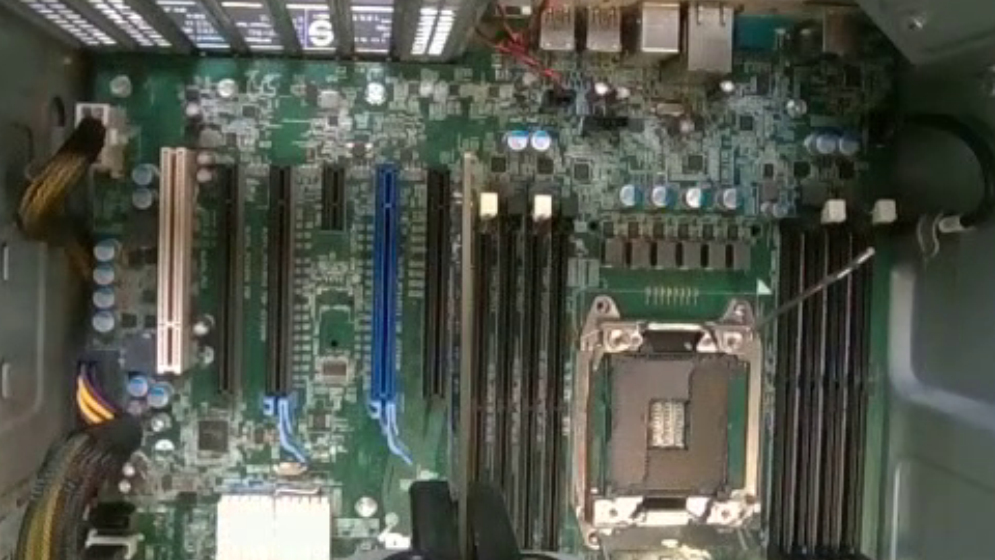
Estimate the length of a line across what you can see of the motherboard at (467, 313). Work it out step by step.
Physical span ≈ 31.6 cm
Edges: (93, 303), (882, 325)
Span in the image = √((882 - 93)² + (325 - 303)²) = 789 px
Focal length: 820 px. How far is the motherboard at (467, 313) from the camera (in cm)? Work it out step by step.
Depth = focal length · physical span / span in the image = 820 · 31.6 / 789 = 32.8 cm
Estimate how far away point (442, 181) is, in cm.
31.6
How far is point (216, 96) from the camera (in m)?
0.321
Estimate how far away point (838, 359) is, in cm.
32.7
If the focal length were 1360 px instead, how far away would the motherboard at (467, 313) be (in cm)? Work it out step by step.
Depth = focal length · physical span / span in the image = 1360 · 31.6 / 789 = 54.5 cm
